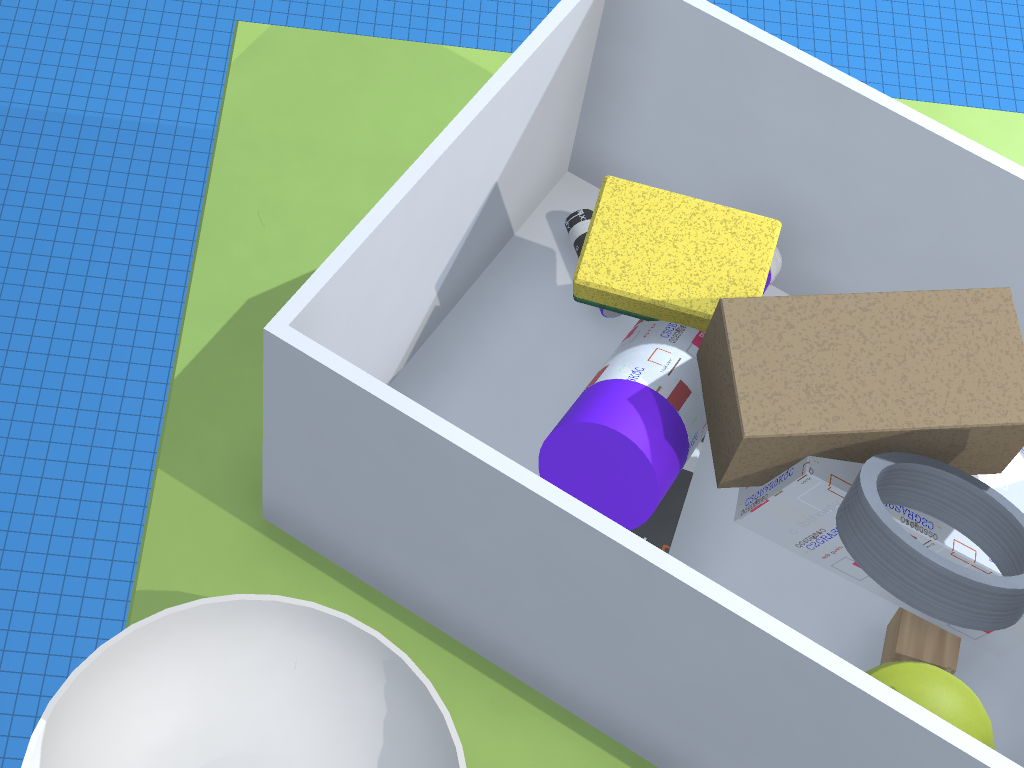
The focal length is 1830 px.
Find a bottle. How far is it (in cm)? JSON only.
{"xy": [633, 423], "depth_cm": 83.1}
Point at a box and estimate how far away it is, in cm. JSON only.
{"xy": [862, 380], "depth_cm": 82.2}
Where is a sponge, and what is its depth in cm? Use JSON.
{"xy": [670, 254], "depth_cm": 88.8}
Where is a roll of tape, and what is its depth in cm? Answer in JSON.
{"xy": [920, 565], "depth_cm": 76.0}
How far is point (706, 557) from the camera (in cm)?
95.2
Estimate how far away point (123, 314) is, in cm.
176.3
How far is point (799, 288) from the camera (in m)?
1.045
